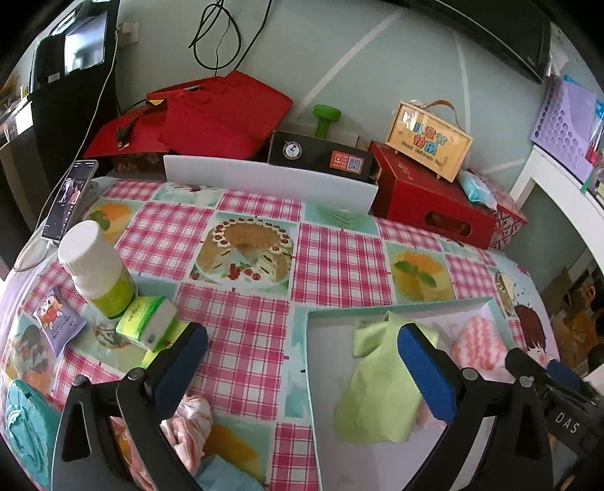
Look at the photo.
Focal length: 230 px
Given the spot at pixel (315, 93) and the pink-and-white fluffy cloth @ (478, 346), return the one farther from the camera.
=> the spot at pixel (315, 93)
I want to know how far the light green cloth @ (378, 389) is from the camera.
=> about 17.4 centimeters
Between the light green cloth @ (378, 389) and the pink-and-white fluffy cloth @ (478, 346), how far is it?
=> about 14.6 centimeters
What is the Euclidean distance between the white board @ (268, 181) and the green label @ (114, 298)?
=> about 29.8 centimeters
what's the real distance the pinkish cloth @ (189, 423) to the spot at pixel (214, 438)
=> about 3.0 centimeters
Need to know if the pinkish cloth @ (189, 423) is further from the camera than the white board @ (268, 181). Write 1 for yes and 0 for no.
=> 0
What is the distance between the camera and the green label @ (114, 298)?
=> about 16.1 centimeters
